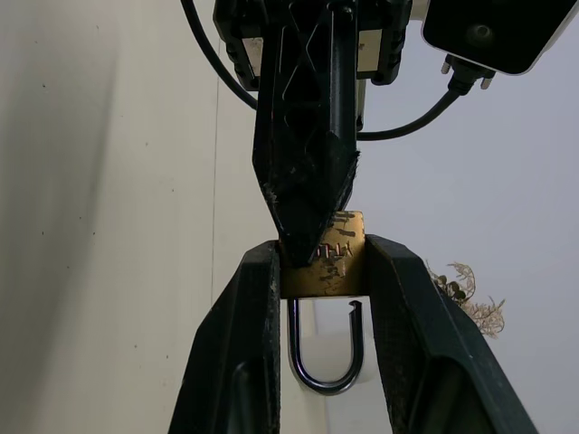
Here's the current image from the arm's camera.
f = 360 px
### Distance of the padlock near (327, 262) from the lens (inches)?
3.7 inches

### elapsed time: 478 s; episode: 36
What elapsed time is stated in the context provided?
478 seconds

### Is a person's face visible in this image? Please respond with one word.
No

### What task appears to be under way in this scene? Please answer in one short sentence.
A padlock appears to be passed between, or manipulated by, two black grippers.

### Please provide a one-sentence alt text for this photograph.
Black robotic grippers hold a worn brass padlock with an open shackle against a pale background.

